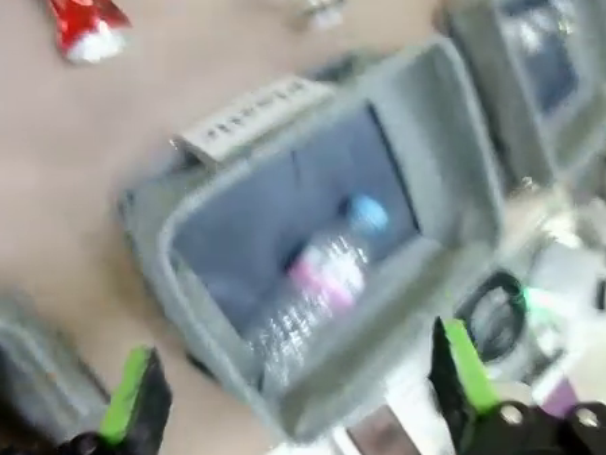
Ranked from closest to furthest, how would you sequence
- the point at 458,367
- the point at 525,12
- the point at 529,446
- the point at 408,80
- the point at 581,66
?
the point at 529,446, the point at 458,367, the point at 408,80, the point at 525,12, the point at 581,66

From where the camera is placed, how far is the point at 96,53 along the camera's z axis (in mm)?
316

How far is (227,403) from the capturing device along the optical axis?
418mm

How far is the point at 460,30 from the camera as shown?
47.1 centimetres

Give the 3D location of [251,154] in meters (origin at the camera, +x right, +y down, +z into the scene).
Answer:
(-0.030, -0.043, 0.283)

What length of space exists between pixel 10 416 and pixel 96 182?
19.8 centimetres

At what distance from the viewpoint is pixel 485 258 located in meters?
0.452

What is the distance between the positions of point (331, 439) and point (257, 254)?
367mm

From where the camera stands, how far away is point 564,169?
50.8cm

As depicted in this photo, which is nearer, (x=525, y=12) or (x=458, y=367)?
(x=458, y=367)

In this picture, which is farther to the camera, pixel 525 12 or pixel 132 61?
pixel 525 12

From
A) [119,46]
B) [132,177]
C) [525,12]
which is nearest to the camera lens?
[119,46]

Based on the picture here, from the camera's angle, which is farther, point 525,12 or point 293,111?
point 525,12

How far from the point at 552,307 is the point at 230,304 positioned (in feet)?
1.937

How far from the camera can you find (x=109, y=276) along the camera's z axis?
1.183 feet

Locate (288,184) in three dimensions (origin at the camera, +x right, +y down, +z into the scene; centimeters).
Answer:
(-1.3, -3.7, 42.0)

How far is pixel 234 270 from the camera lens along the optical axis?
40.3 cm

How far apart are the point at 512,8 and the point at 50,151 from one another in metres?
0.549

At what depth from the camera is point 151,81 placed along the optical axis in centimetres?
36.0

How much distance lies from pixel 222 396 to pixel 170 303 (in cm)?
16.0

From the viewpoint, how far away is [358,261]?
0.399m

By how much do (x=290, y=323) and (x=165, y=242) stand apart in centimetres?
18.1

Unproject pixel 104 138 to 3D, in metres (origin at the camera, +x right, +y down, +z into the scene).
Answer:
(-0.151, -0.068, 0.348)
